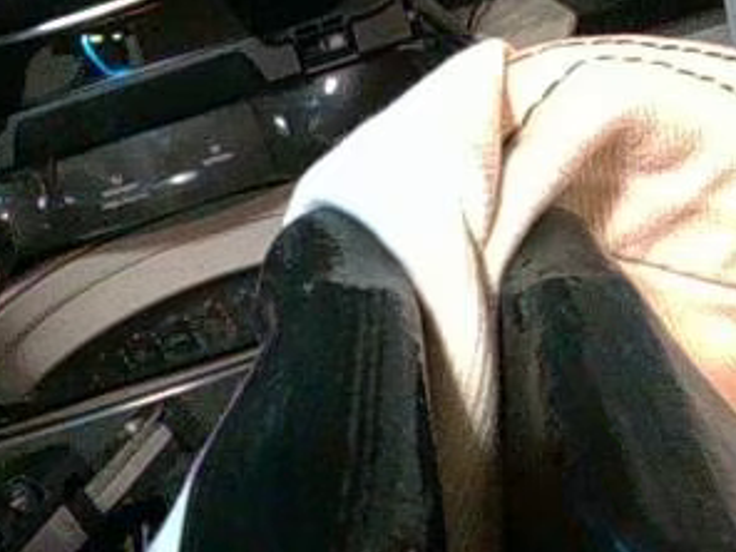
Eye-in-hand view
1. Checking: how far is the spot at (677,257) from my camera right now? A rough figure will do.
It's roughly 100 mm from the lens.
2. Give me the direct distance from the spot at (677,257) to the spot at (513,160). A rough figure will do.
22 mm
3. What is the depth value of the spot at (523,458)? A rough figure will do.
I'd estimate 74 mm.
4. Which one is less deep in the scene, the spot at (513,160) or the spot at (418,483)?
Looks like the spot at (418,483).
5. What is the direct line distance between the spot at (523,458) and the spot at (364,299)? A rough figure will do.
About 16 mm apart.
